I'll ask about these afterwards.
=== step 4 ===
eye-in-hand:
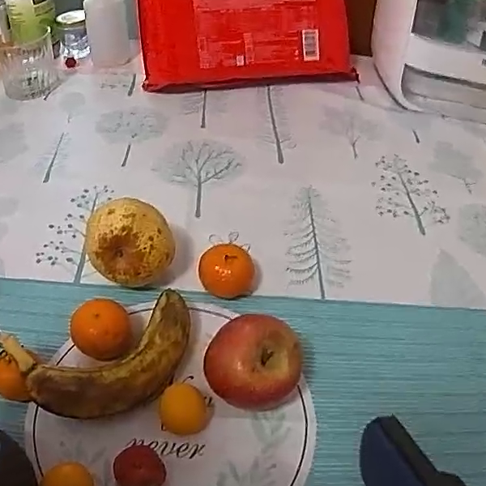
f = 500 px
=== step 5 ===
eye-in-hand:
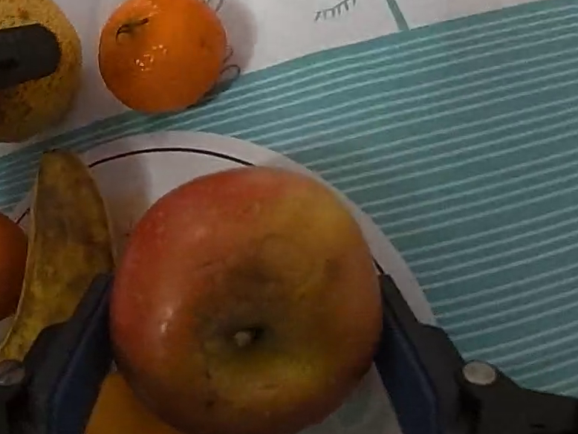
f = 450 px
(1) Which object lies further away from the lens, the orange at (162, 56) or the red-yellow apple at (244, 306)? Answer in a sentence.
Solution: That would be the orange.
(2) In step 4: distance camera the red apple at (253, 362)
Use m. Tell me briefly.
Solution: Depth: 0.305 metres.
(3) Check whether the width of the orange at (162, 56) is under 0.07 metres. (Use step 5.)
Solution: yes
